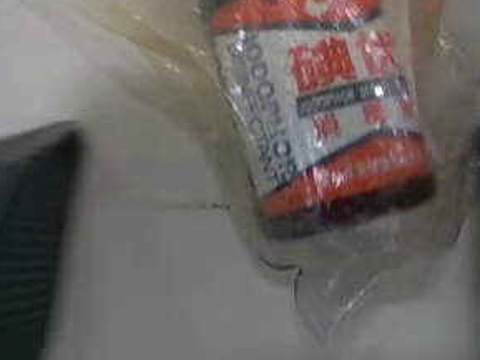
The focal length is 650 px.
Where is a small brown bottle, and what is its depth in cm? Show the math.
Pixel: (323, 100)
Endpoints: (213, 49), (379, 2)
Span in the image = sqrt((379 - 213)^2 + (49 - 2)^2) = 173 px
Actual span: about 2.5 cm
Depth = focal length * actual span / span in the image = 650 * 2.5 / 173 = 9.4 cm
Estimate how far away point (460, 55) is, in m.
0.11
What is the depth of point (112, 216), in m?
0.10
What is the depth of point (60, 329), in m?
0.09
